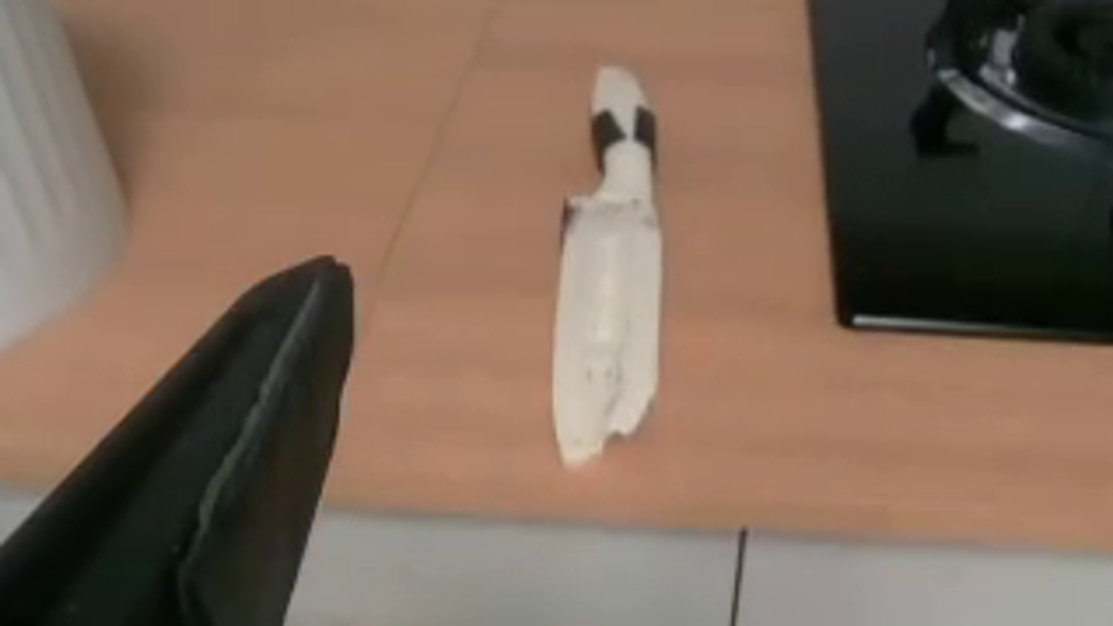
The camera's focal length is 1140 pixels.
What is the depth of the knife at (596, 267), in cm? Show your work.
Actual span ≈ 4.0 cm
Edges: (561, 267), (659, 267)
Apparent span = 659 − 561 = 98 px
Depth = focal length × actual span ÷ apparent span = 1140 × 4.0 ÷ 98 = 46.5 cm
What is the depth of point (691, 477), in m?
0.40
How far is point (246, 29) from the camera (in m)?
0.64
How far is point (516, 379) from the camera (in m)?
0.43
